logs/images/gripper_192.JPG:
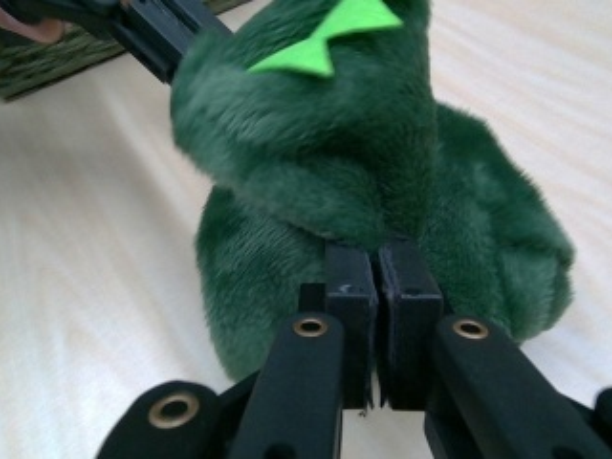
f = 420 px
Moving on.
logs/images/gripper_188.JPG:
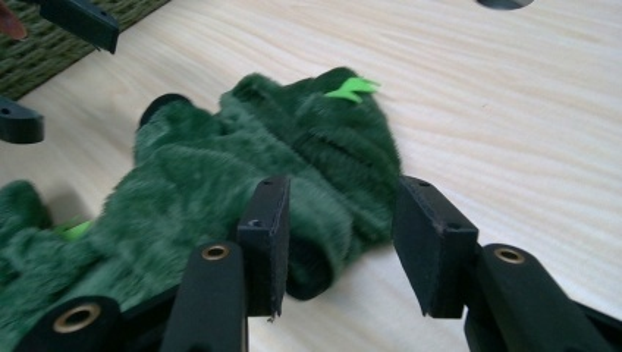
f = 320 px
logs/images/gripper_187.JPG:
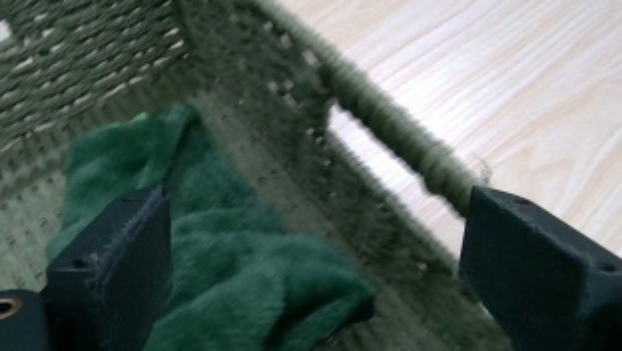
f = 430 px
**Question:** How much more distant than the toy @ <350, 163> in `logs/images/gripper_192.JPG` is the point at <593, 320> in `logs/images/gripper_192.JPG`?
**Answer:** 7.5cm

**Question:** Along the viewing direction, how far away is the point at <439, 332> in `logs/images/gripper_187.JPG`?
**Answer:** 21.4cm

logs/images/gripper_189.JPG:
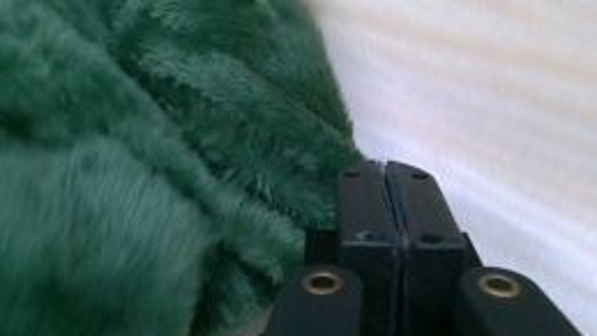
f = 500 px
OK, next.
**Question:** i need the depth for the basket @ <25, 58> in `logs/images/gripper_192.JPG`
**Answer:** 29.0cm

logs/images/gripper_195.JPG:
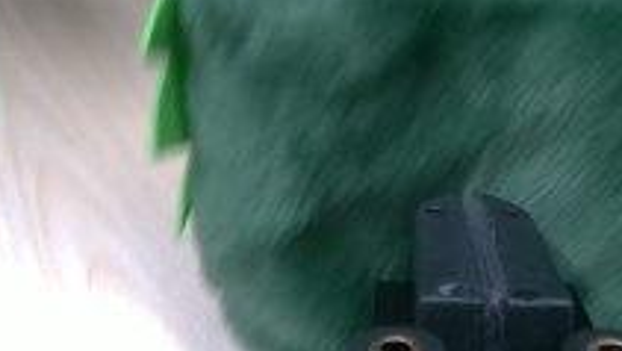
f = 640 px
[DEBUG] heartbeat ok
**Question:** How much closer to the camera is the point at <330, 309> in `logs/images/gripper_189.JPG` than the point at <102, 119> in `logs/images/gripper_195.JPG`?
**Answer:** 15.4cm

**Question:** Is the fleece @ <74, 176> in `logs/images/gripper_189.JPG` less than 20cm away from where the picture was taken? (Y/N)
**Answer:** Y

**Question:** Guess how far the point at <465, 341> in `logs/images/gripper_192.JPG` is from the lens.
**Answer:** 6.4cm

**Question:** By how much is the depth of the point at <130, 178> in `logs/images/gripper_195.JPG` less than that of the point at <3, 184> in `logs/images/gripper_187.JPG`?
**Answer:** 4.8cm

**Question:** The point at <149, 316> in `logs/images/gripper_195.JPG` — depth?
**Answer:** 17.4cm

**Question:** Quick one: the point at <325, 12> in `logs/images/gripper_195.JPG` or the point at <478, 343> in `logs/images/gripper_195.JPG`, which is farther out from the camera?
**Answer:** the point at <325, 12> in `logs/images/gripper_195.JPG`

